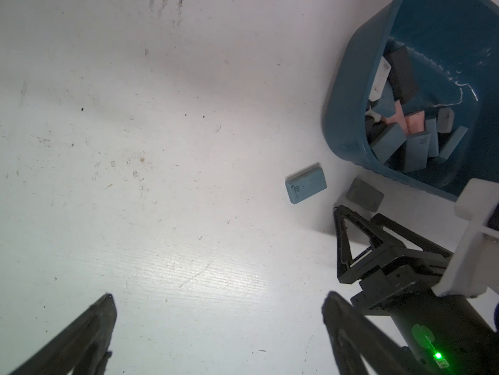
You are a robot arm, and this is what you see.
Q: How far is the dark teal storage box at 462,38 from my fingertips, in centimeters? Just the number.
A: 34.0
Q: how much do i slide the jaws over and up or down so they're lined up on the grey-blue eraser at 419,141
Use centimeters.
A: right 23.2 and up 2.0
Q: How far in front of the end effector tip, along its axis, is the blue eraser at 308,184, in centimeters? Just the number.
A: 15.2
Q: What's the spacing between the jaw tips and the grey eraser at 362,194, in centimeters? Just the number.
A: 24.3
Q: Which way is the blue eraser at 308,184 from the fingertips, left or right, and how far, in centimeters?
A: right 10.0
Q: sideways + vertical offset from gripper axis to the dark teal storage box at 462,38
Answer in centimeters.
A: right 25.2 and up 11.7
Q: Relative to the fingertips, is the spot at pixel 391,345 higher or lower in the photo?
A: lower
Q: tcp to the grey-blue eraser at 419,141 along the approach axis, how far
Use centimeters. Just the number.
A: 17.8
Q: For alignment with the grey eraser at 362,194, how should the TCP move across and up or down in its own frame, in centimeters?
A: right 17.5 and down 3.9
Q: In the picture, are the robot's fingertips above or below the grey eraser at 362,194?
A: below
